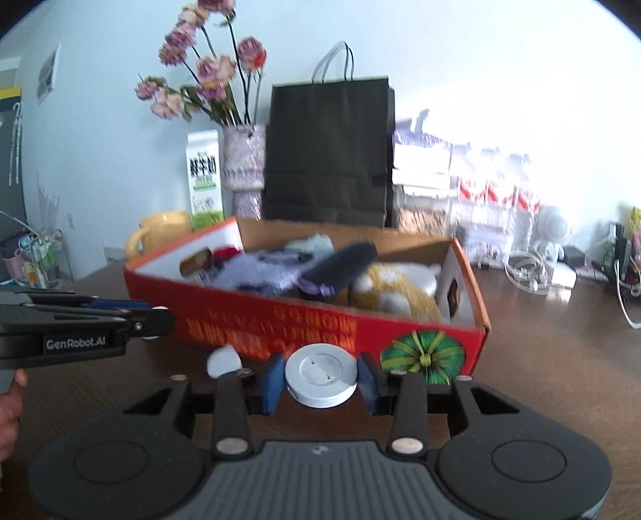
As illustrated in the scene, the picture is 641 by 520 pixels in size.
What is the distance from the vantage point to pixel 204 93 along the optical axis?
471 mm

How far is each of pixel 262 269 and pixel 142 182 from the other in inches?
36.71

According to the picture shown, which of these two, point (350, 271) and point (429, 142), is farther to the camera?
point (429, 142)

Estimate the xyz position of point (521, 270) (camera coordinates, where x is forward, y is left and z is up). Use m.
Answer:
(0.451, -0.363, 0.032)

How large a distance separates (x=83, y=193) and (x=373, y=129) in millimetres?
1376

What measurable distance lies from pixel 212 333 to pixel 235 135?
49.4 cm

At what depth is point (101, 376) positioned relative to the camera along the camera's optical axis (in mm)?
212

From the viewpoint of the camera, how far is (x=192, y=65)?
62.6cm

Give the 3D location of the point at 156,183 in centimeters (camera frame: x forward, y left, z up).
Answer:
(85.6, 55.9, 35.8)

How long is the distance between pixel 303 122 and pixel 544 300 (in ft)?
1.779

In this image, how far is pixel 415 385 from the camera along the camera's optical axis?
85 millimetres

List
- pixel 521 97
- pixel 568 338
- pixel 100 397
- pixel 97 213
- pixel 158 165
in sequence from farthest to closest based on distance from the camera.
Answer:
1. pixel 97 213
2. pixel 158 165
3. pixel 521 97
4. pixel 568 338
5. pixel 100 397

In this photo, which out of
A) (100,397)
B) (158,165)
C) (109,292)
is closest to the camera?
(100,397)

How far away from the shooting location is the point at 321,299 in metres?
0.230

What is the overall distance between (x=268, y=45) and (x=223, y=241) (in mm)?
558

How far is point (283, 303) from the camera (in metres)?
0.205

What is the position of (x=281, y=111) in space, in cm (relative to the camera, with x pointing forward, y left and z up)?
(53.4, 8.1, 36.5)

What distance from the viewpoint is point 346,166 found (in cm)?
53.4

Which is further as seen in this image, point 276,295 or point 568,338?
point 568,338

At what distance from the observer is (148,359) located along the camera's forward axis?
0.243 metres

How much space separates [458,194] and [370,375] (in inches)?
21.36

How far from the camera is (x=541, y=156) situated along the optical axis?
1.523 ft

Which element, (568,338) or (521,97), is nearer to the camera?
(568,338)
